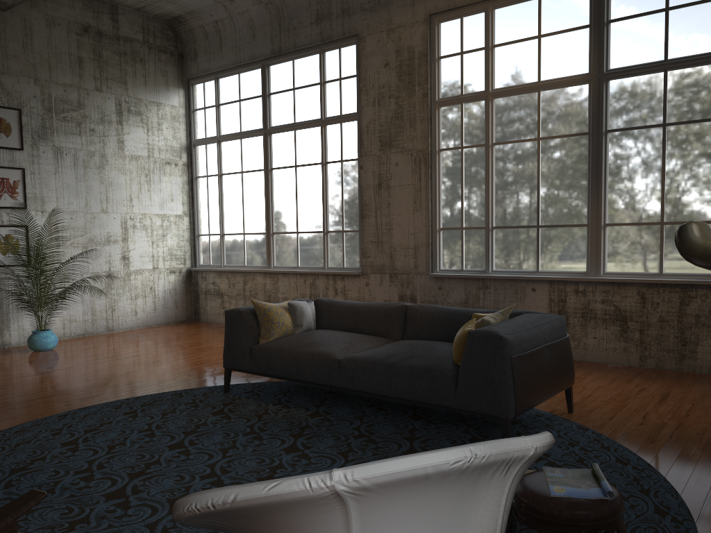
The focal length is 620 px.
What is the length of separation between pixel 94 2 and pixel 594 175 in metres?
7.92

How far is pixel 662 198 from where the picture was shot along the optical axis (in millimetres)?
6568

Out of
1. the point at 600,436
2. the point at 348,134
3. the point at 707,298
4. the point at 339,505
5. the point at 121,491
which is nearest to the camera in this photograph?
the point at 339,505

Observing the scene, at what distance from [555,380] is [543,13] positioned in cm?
471

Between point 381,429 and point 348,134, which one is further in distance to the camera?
point 348,134

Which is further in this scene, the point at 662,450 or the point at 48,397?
the point at 48,397

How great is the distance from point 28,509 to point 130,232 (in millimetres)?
8665

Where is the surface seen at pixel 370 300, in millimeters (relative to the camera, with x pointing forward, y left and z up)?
(8893, -216, -210)

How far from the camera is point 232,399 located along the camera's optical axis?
568cm

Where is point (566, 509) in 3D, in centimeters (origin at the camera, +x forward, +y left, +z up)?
(227, -78, -83)

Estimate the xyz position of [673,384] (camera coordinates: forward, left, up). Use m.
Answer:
(5.96, -3.08, -0.95)

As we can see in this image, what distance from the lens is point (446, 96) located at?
8.01 metres

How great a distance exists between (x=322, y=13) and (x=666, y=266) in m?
5.91

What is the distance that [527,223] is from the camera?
7.48 metres

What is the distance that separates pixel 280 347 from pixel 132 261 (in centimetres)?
577

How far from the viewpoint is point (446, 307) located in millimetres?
5499

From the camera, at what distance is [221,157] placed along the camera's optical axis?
10.7m

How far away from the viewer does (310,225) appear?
9.57 m

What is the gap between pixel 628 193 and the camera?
677cm

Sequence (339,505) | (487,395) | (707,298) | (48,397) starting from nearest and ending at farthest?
(339,505) → (487,395) → (48,397) → (707,298)

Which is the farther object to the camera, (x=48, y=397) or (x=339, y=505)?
(x=48, y=397)

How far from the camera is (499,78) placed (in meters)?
7.56

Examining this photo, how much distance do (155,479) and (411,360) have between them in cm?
198
